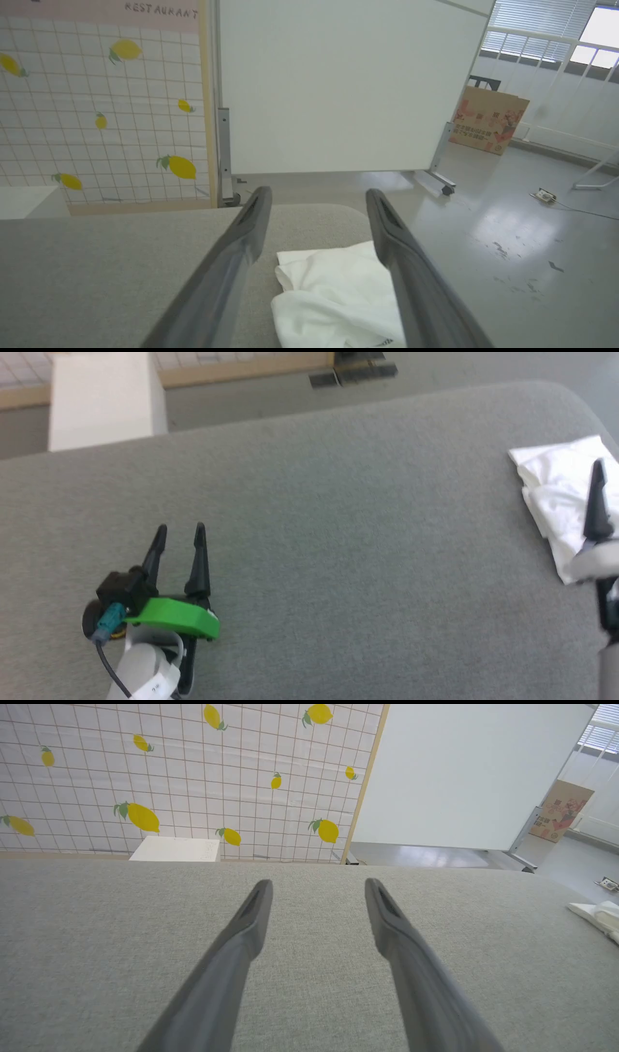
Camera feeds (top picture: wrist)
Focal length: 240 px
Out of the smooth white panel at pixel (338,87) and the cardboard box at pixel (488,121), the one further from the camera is the cardboard box.
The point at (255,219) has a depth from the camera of 3.4 inches.
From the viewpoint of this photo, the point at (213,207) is 36.1 inches away.
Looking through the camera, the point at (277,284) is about 10.8 inches away.
